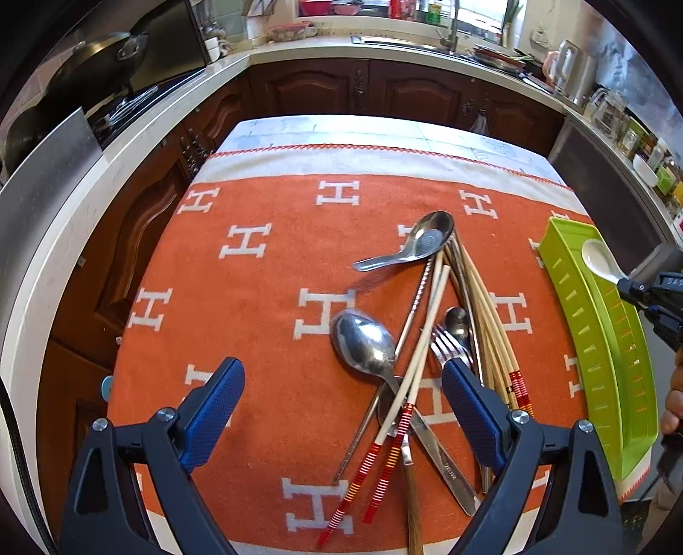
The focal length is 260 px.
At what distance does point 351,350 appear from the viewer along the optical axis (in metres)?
0.185

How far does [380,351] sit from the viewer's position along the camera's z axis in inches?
7.14

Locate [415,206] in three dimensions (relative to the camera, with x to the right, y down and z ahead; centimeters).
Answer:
(8.4, -9.3, 27.5)

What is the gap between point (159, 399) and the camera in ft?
0.545

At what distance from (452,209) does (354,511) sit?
30.9 centimetres

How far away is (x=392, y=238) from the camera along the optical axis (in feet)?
0.823

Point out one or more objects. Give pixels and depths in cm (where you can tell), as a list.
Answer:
- sink faucet (453, 25)
- pale countertop (179, 106): 29.3 cm
- orange cloth (256, 320): 20.5 cm

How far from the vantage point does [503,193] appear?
11.90 inches

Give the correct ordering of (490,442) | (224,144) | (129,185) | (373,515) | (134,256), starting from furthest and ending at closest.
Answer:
(224,144)
(134,256)
(129,185)
(373,515)
(490,442)

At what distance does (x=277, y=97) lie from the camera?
2.101ft

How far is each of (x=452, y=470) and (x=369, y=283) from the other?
0.547 feet

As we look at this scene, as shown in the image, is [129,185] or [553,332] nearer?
[553,332]

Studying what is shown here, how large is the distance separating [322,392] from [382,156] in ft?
1.001

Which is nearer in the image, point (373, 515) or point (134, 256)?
point (373, 515)

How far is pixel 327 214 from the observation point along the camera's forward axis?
0.870ft

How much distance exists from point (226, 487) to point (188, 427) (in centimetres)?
12.9

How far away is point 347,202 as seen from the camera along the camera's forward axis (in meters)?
0.275

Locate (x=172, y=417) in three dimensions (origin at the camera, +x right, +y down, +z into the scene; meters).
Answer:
(-0.055, 0.041, 0.066)
